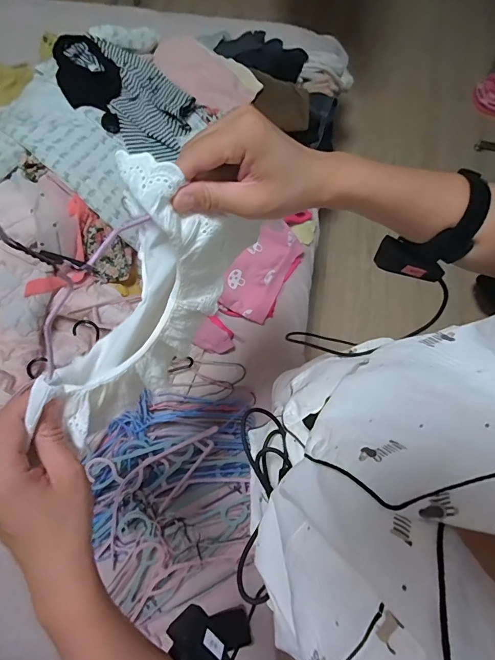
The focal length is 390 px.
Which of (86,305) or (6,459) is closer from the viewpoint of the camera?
(6,459)

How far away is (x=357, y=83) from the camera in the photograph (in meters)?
1.885

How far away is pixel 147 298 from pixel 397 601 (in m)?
0.270

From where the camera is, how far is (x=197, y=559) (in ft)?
2.680

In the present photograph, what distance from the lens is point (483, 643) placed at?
0.147 meters

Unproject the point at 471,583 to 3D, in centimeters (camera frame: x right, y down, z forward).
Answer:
(9.3, 10.5, 16.1)

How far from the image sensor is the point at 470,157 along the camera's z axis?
1716mm

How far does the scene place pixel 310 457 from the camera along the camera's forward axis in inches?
11.80

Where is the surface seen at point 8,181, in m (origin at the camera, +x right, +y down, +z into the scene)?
(-0.509, -0.316, 0.828)

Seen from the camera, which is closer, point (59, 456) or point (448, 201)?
point (59, 456)

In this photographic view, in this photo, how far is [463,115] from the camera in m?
1.612

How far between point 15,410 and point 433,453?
28.7cm

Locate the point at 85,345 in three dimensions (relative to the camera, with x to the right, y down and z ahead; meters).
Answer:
(-0.378, 0.035, 0.904)

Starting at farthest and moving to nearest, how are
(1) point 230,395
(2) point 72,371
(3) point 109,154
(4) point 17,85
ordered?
(4) point 17,85
(1) point 230,395
(3) point 109,154
(2) point 72,371

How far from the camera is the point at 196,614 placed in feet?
1.119

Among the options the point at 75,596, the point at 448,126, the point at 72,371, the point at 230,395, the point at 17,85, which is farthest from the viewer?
the point at 448,126

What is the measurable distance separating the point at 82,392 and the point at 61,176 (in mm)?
645

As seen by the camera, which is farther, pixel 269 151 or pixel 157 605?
pixel 157 605

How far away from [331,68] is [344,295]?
693 millimetres

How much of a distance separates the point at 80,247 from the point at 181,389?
0.387 meters

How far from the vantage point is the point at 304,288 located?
101.9 centimetres

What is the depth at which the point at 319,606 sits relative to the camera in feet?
0.861

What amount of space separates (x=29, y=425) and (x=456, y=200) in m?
0.387
